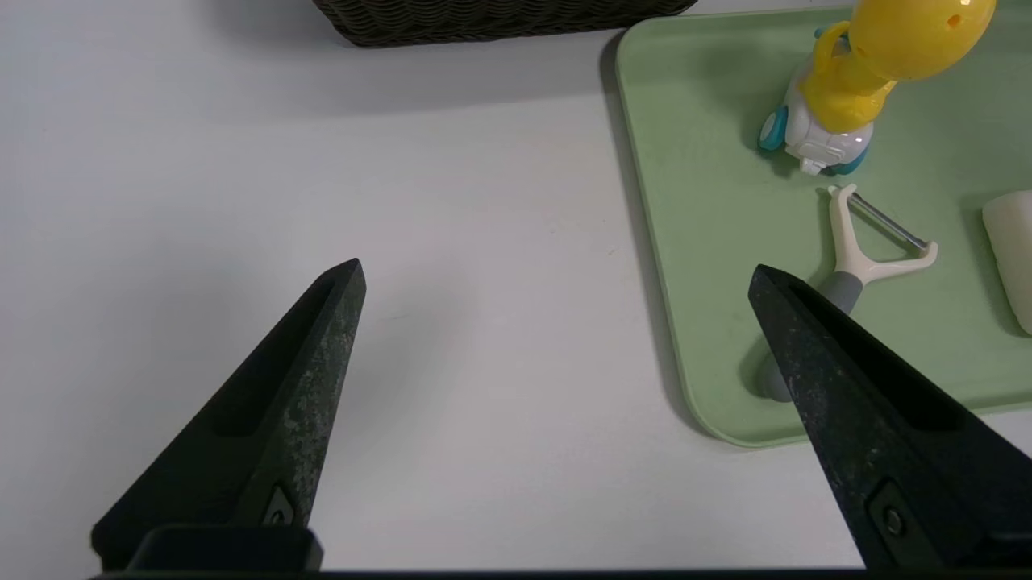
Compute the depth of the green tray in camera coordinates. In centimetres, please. About 33 centimeters
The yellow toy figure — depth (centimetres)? About 28 centimeters
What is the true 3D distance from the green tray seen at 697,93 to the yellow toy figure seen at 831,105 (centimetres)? About 8 centimeters
